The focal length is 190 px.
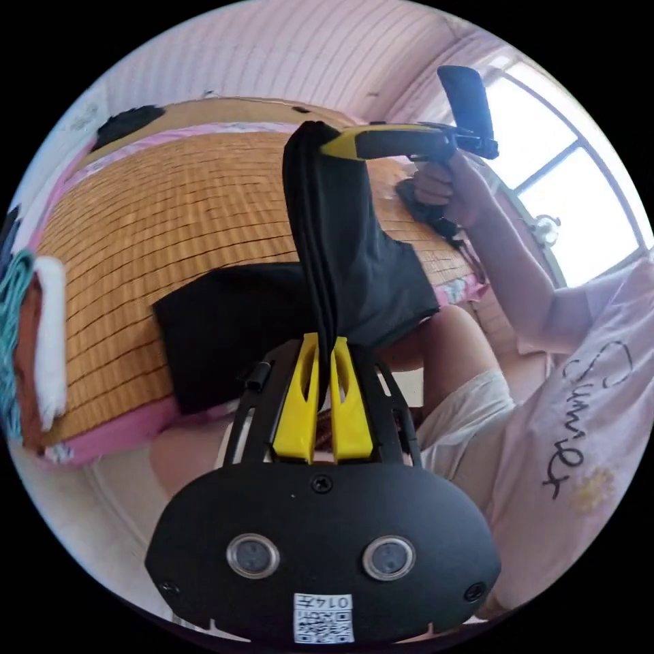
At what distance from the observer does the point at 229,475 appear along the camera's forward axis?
0.045m

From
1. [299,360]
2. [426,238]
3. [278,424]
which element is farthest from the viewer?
[426,238]

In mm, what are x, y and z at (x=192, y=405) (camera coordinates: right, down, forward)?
(-198, 103, 224)

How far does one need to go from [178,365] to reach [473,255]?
1.040 metres

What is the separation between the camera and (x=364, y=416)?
7.2cm

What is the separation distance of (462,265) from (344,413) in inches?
33.70

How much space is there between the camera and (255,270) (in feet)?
0.960

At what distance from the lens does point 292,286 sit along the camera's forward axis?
1.016 feet

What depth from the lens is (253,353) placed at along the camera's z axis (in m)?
0.267

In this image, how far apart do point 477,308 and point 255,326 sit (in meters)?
1.890

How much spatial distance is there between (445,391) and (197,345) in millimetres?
462

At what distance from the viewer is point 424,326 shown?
524 millimetres

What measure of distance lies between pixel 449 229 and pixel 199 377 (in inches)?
36.21

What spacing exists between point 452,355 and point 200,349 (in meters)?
0.494

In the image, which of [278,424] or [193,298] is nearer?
[278,424]

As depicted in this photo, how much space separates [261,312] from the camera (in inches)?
11.09

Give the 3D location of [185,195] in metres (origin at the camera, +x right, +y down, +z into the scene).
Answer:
(-0.330, -0.314, 0.294)

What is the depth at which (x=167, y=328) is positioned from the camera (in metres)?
0.221

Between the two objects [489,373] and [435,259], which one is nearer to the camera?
[489,373]

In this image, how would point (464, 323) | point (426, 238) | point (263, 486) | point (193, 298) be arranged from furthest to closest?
1. point (426, 238)
2. point (464, 323)
3. point (193, 298)
4. point (263, 486)

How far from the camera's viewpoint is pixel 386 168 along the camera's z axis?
2.502 ft

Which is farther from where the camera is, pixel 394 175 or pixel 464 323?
pixel 394 175

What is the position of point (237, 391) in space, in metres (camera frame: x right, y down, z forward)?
(-0.137, 0.085, 0.257)
